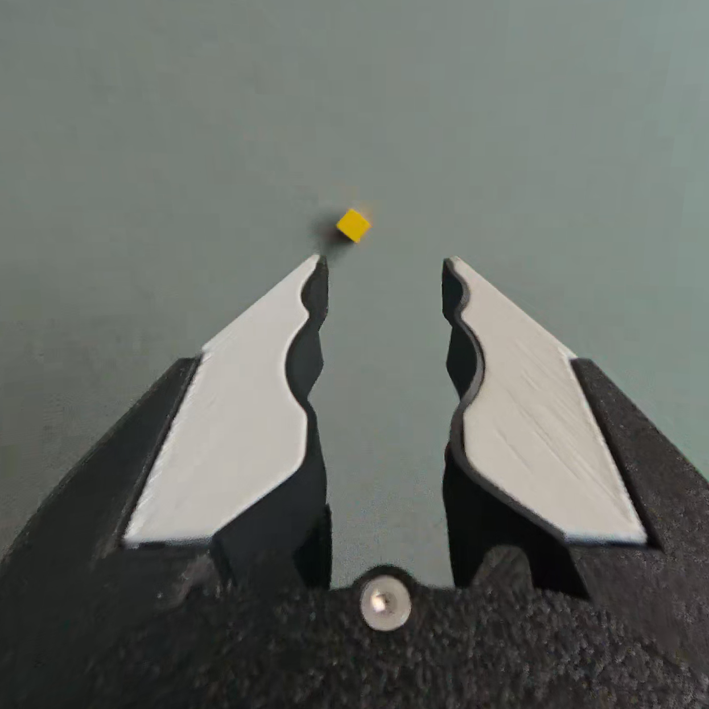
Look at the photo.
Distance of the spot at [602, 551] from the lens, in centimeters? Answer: Approximately 6.1 centimeters.
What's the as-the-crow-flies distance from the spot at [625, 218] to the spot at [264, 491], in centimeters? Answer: 20.4 centimeters or so.
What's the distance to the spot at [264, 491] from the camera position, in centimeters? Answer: I'd estimate 7.1 centimeters.
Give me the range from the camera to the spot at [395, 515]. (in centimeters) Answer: Its depth is about 23.4 centimeters.
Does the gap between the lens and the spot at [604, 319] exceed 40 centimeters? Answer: No.
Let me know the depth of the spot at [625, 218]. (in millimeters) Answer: Roughly 196 millimeters.
